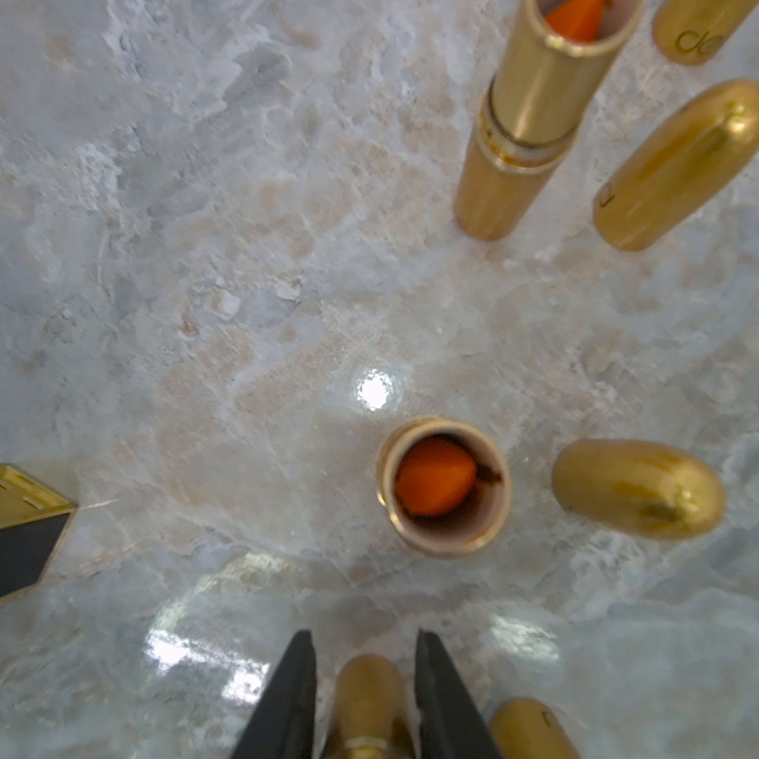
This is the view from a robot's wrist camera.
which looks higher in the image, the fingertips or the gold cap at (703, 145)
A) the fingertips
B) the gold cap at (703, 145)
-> B)
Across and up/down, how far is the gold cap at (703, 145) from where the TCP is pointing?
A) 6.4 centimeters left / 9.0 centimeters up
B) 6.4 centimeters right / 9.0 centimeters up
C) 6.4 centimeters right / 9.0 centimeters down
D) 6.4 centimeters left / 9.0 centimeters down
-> B)
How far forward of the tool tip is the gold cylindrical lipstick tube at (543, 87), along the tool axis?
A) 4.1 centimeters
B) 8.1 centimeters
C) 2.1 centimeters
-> C)
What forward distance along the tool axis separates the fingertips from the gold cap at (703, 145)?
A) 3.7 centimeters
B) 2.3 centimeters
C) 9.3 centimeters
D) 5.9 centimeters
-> A)
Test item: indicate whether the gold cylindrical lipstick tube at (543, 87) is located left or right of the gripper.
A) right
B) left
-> A)
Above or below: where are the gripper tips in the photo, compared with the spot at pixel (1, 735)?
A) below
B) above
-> B)
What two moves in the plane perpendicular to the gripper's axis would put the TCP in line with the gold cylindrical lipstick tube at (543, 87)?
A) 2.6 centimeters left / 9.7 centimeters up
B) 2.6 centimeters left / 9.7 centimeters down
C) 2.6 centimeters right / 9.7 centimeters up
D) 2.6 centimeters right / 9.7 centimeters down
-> C)
